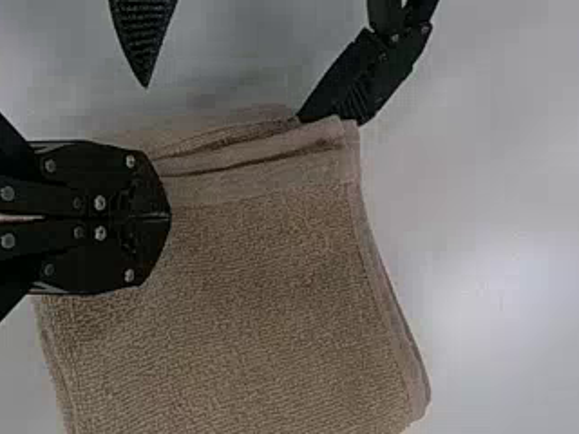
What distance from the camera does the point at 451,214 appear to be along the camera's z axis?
286mm

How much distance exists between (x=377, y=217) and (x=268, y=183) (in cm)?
8.7

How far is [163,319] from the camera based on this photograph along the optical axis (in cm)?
20.4

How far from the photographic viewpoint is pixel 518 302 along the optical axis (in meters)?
0.306

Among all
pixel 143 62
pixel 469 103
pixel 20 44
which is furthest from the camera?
pixel 469 103

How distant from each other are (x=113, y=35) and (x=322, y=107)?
0.123 m

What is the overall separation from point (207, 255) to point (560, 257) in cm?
28.6

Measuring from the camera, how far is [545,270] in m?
0.313

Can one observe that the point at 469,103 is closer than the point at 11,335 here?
No

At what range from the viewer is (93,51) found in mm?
217

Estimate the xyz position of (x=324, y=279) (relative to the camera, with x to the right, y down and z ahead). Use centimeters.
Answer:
(2.2, 3.8, 24.1)

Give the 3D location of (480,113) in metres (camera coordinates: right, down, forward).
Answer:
(0.144, -0.078, 0.289)

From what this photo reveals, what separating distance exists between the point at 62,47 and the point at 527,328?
0.375m

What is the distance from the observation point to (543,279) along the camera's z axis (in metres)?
0.313

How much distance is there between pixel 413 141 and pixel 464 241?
85mm

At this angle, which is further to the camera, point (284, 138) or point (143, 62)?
point (284, 138)

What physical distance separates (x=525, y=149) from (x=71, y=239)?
0.316 metres

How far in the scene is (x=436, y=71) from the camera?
0.909 feet

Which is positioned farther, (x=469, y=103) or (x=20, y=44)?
(x=469, y=103)

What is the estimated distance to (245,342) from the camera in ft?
0.711

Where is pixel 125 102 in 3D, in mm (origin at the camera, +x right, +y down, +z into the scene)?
(-92, -65, 222)

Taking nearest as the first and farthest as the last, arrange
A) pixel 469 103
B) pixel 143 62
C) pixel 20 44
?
pixel 143 62, pixel 20 44, pixel 469 103

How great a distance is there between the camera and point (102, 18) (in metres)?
0.217
